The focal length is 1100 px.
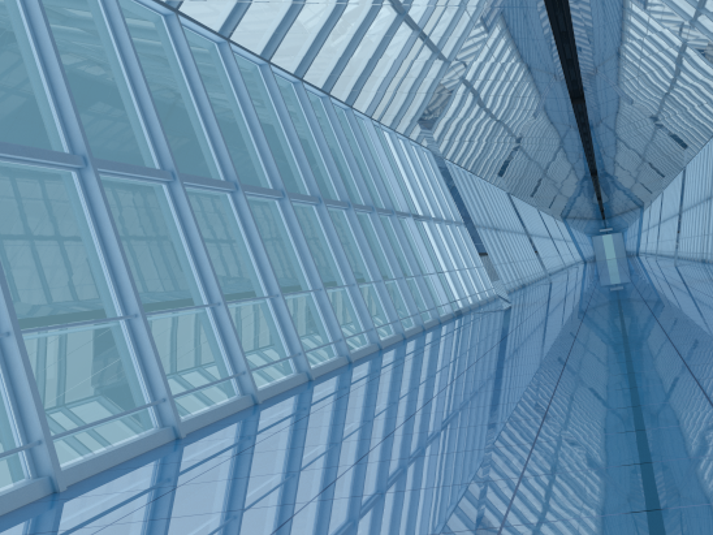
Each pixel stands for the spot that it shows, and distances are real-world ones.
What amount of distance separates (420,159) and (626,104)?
16.5 ft

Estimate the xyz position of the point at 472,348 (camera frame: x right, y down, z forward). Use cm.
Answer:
(146, 93, 1469)

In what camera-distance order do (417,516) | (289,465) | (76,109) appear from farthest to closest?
1. (76,109)
2. (289,465)
3. (417,516)

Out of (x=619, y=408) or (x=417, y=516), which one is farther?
(x=619, y=408)

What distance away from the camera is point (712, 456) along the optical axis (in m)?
5.42

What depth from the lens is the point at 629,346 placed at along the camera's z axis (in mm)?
11612

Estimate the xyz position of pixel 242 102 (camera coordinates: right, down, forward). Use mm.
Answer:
(-1607, -2240, 15594)

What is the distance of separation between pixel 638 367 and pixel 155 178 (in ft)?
15.9

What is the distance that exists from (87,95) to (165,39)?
9.90ft

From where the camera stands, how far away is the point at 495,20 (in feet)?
42.4

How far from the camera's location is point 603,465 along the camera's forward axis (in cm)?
561

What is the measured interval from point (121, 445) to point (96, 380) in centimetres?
2488

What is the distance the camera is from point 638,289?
1009 inches

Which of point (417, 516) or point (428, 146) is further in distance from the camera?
point (428, 146)

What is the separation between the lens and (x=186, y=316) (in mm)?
29662

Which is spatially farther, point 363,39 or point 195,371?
point 195,371

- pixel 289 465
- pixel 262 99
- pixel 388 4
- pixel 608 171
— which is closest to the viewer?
pixel 289 465

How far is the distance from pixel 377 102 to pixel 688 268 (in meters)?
17.9

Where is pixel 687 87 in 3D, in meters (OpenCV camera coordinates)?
(7.17, -3.71, 23.71)

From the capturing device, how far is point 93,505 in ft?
22.2

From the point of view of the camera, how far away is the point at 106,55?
1395 inches

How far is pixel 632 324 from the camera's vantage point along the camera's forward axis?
1467 centimetres

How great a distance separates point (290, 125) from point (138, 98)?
19.7ft
